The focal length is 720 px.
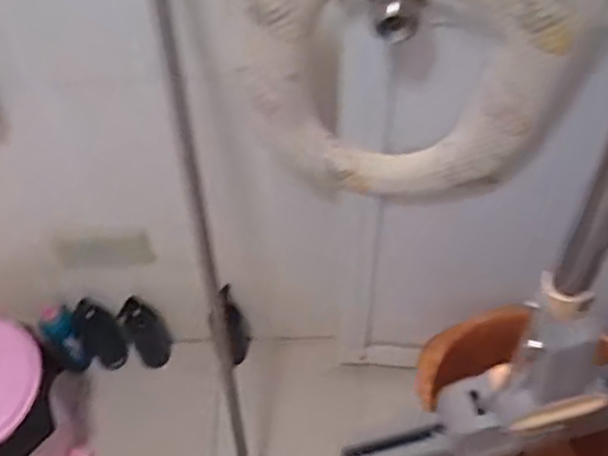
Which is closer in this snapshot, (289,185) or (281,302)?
(289,185)

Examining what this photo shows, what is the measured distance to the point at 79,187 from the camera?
1225mm

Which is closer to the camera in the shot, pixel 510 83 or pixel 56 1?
pixel 510 83

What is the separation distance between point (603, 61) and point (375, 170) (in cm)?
32.1

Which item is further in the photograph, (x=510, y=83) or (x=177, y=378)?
(x=177, y=378)

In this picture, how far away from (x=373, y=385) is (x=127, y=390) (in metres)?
0.52

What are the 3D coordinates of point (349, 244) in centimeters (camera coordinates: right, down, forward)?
(8.4, 3.1, 133.5)

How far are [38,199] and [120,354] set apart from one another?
1.404 ft

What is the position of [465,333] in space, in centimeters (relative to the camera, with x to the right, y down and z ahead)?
(26.0, 17.1, 116.8)

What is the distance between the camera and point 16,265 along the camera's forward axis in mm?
1341

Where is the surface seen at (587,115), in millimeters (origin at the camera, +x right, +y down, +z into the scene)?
(404, -160, 1055)

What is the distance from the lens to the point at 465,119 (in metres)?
0.89

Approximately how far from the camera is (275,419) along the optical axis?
146.2 centimetres

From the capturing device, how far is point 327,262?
4.493ft

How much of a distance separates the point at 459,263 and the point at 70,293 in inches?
29.49

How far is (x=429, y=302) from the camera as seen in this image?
1391mm

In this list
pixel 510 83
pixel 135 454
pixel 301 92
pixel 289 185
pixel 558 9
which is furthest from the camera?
pixel 135 454

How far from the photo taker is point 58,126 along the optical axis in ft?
3.68

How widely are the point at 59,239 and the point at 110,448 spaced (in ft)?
1.43

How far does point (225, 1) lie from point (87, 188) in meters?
0.57

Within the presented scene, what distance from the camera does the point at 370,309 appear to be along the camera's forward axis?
4.684ft

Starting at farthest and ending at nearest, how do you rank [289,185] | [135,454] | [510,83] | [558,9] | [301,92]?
[135,454]
[289,185]
[301,92]
[510,83]
[558,9]

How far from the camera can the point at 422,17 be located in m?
0.79
